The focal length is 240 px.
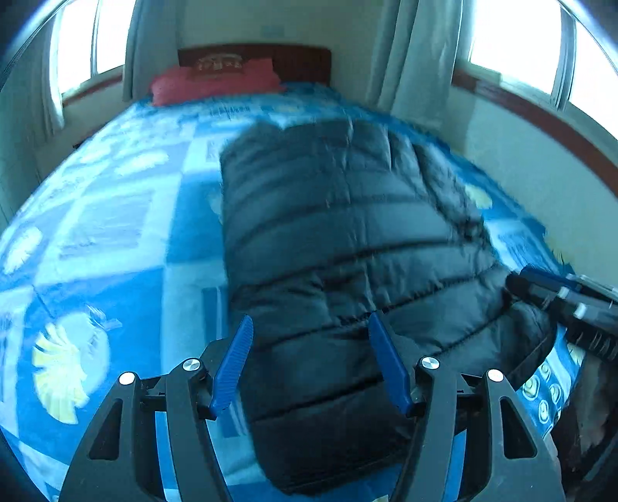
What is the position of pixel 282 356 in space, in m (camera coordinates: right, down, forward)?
(-0.016, 0.052, 0.120)

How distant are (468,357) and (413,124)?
2.886 ft

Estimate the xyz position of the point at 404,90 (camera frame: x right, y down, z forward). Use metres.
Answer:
(0.341, -0.622, 0.657)

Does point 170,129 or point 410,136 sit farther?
point 410,136

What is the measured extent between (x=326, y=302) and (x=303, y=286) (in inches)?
0.66

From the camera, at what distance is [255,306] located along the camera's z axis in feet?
0.46

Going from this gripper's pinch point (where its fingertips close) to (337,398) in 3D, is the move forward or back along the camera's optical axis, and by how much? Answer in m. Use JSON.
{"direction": "back", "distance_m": 0.027}

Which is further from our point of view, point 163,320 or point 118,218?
point 118,218

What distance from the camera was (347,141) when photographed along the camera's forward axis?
0.21 m

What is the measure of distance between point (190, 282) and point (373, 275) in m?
0.18

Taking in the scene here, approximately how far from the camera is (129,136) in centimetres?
55.6

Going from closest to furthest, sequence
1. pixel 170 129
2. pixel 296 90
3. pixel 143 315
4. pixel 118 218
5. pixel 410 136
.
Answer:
pixel 143 315 < pixel 118 218 < pixel 170 129 < pixel 410 136 < pixel 296 90

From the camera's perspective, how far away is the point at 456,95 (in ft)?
1.99

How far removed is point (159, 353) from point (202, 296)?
0.07m

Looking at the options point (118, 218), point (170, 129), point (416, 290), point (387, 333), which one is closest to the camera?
point (387, 333)

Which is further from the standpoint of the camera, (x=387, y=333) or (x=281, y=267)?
(x=281, y=267)

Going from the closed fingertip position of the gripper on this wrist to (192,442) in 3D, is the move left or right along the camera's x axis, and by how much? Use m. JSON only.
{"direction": "left", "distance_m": 0.029}

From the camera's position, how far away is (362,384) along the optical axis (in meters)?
0.11

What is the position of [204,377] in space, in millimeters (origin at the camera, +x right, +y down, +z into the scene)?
(-36, 40, 67)

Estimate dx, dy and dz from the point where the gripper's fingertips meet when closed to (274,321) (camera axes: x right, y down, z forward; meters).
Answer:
(-0.021, 0.001, 0.002)

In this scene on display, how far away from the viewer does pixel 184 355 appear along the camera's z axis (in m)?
0.17

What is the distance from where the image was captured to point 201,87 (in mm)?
986

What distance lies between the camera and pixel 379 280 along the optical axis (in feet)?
0.47

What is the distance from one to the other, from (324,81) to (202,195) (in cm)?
176.7

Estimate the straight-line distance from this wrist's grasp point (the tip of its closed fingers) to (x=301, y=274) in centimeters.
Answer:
3.0

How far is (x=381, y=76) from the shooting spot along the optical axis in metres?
0.82

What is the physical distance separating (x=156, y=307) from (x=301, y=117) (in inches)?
30.03
